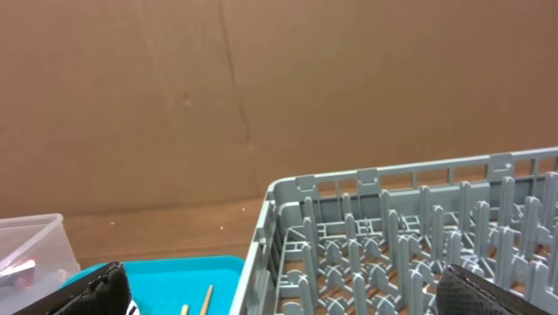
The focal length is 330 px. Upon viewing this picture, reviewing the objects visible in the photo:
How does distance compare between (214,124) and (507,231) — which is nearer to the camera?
(507,231)

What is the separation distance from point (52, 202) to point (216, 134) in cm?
46.0

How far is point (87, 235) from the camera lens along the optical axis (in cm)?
66.6

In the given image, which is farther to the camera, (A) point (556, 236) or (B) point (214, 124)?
(B) point (214, 124)

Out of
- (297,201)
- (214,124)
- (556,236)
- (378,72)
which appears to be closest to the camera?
(556,236)

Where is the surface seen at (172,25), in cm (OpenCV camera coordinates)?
(-18.9, -23.3, 57.4)

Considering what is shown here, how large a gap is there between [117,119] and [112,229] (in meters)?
0.229

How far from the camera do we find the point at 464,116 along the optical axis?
1.862 ft

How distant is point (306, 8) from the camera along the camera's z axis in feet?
1.759

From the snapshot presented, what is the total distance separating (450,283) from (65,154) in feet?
2.656

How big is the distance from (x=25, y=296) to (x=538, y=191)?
74.1cm

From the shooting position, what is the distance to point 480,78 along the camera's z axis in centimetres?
54.2

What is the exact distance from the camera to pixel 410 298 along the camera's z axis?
1.017 ft

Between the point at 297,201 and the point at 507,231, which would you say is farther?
the point at 297,201

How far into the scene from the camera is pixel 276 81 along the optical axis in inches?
23.15

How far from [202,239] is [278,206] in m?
0.174

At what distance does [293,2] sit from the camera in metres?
0.535

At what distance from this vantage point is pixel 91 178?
724 mm

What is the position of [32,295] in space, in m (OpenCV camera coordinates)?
(-0.352, 0.197, 0.458)

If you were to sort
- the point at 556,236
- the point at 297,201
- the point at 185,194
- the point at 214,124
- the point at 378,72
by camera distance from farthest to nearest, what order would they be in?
the point at 185,194
the point at 214,124
the point at 378,72
the point at 297,201
the point at 556,236

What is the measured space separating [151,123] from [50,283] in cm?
32.0

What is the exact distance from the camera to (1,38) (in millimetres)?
627

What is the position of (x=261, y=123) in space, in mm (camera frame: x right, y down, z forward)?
(-34, -65, 622)
